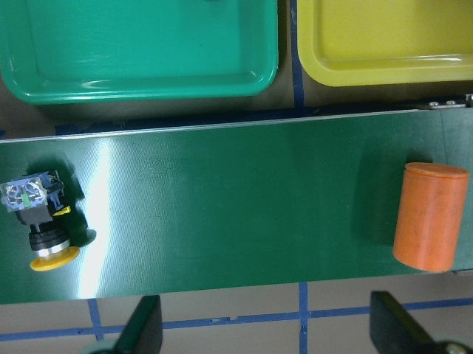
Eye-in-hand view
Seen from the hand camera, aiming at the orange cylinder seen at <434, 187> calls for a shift up.
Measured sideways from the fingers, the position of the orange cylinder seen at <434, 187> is 14.1cm to the right.
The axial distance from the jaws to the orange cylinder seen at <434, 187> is 11.1cm.
